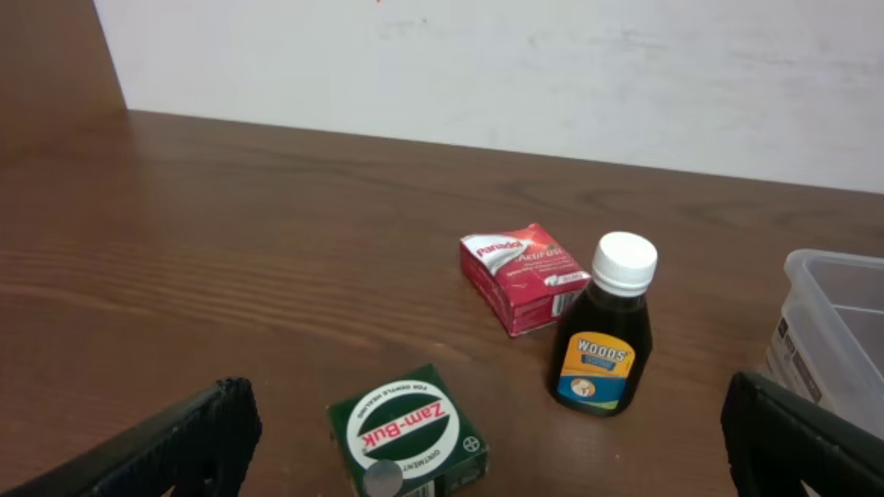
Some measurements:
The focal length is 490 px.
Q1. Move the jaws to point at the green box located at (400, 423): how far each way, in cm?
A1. left by 3.9 cm, down by 12.6 cm

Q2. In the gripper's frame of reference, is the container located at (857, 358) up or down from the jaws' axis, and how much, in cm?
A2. down by 6.9 cm

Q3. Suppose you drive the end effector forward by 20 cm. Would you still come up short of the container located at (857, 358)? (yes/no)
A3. no

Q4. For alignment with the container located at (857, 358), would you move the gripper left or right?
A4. right

